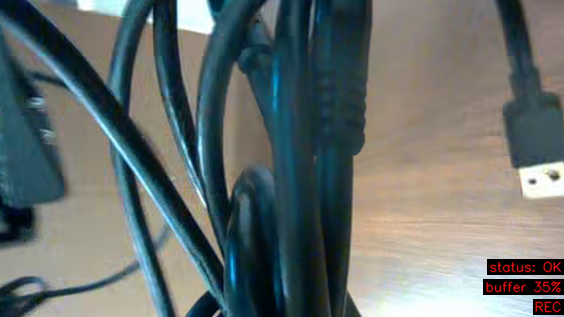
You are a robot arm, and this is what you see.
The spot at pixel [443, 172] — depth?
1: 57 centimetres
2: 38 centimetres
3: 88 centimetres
2
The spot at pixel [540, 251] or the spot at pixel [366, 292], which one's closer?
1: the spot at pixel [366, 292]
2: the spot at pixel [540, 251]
2
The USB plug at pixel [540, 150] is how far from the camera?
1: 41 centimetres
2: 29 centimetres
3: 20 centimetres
2
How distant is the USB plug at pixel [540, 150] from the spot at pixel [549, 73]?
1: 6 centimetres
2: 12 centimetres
1
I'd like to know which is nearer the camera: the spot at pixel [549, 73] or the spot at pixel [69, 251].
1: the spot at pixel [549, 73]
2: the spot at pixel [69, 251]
1
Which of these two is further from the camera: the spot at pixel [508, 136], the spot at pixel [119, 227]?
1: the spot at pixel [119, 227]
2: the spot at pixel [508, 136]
1
